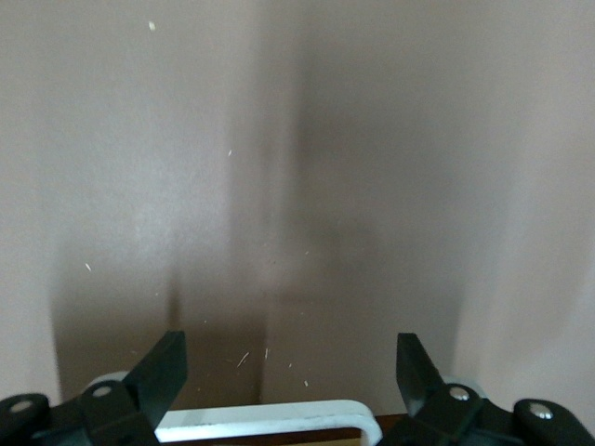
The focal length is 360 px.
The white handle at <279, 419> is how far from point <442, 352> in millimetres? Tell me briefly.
approx 238 millimetres
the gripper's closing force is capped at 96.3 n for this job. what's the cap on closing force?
96.3 n
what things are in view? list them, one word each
gripper, bar, surface, specks
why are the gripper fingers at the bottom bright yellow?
they're actually black, not yellow.
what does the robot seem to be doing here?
reaching for or gripping a handle-like bar
